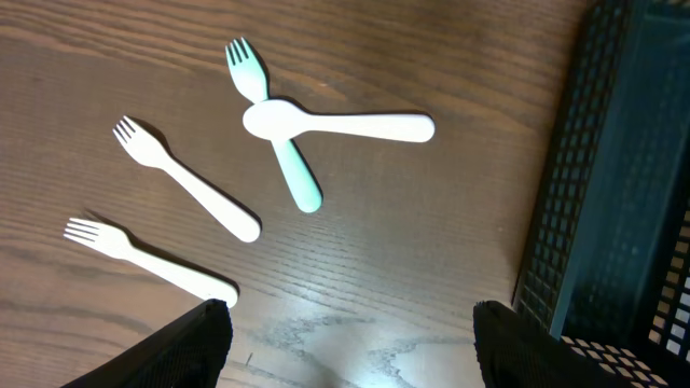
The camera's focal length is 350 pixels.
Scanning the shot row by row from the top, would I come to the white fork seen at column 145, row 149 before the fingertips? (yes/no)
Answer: Yes.
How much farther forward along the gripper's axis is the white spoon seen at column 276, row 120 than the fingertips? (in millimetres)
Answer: Still 220 millimetres.
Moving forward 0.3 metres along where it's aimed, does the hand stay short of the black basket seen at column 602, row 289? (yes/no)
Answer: no
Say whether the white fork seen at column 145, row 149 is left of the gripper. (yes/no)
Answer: yes
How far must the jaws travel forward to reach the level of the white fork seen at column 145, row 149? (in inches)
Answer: Still 8.7 inches.
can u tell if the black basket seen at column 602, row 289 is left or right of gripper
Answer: Right, I think.
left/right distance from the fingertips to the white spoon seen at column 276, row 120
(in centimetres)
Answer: Should be 6.0 centimetres left.
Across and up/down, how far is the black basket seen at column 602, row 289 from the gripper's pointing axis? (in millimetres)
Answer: Move the gripper 211 millimetres right and 125 millimetres down.
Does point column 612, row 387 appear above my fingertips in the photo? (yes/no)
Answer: No.
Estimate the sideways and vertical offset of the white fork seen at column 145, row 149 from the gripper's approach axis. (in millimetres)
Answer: The alignment correction needed for the white fork seen at column 145, row 149 in the tool frame is 179 millimetres left and 26 millimetres down.
